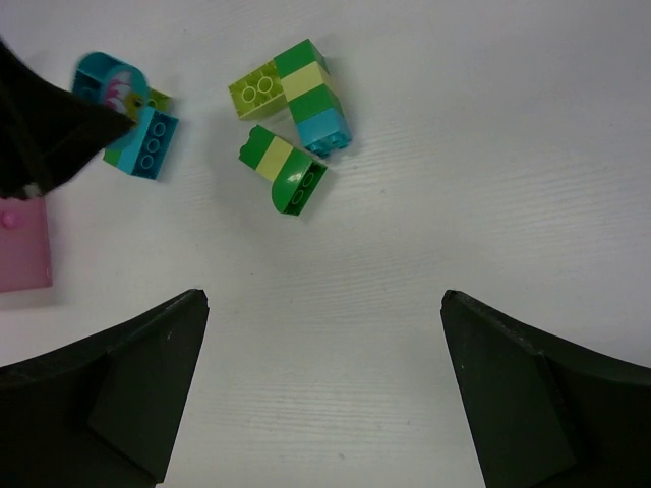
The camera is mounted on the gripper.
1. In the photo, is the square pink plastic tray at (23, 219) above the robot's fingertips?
Yes.
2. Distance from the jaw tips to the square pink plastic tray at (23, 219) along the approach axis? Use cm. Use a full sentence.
Depth-wise, along the approach, the square pink plastic tray at (23, 219) lies in front of the fingers by 20.6 centimeters.
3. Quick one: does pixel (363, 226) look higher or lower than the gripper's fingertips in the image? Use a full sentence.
Pixel (363, 226) is higher in the image.
